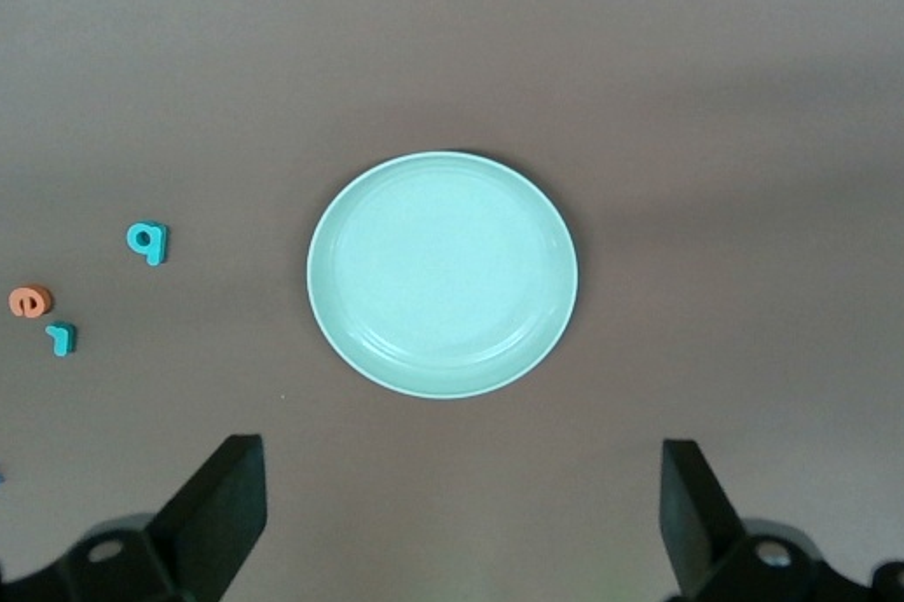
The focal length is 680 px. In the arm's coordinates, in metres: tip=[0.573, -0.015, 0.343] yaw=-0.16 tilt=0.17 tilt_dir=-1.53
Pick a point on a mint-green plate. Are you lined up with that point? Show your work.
Mint-green plate: at (440, 274)
Where the gripper would land: (477, 162)
Offset right in the image ~ -0.031 m
Offset up in the image ~ -0.092 m
Image right, in the arm's axes = (cos(yaw), sin(yaw)) = (cos(-0.16), sin(-0.16)) = (0.987, -0.159)
Image up, in the arm's axes = (-sin(yaw), cos(yaw)) = (0.159, 0.987)
Move = offset right * image right + offset up * image up = -0.031 * (0.987, -0.159) + (-0.092) * (0.159, 0.987) = (-0.045, -0.086) m
Target = tip + move = (0.573, -0.015) + (-0.045, -0.086) = (0.528, -0.101) m
Length of the move = sqrt((-0.045)**2 + (-0.086)**2) = 0.097 m
Lined up (within 0.02 m)? 0.097 >= 0.02, so no
